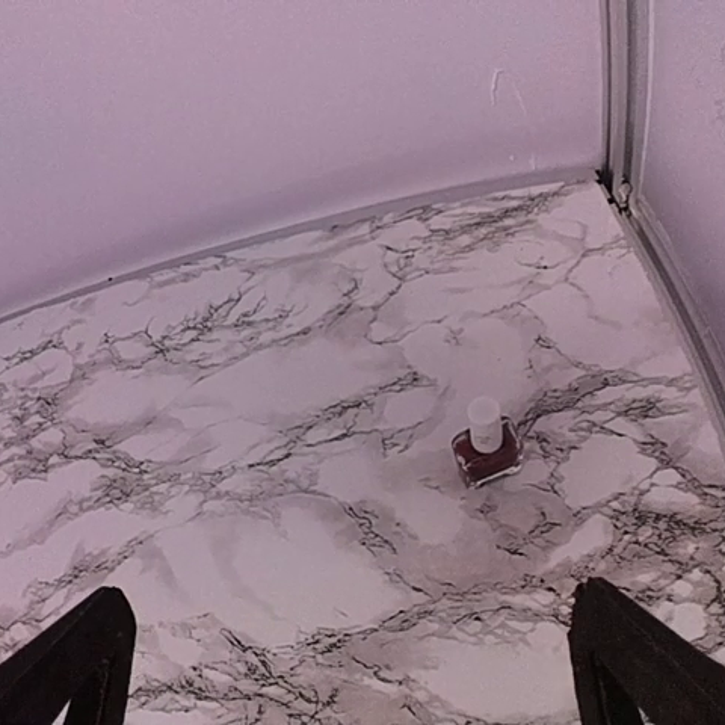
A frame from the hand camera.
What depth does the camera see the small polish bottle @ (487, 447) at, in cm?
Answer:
25.3 cm
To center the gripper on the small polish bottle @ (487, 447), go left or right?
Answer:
right
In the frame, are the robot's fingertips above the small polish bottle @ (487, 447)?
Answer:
no
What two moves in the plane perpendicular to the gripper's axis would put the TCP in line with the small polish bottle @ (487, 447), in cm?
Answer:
7.0 cm right, 6.3 cm down
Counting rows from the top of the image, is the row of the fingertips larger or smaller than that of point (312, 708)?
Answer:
smaller
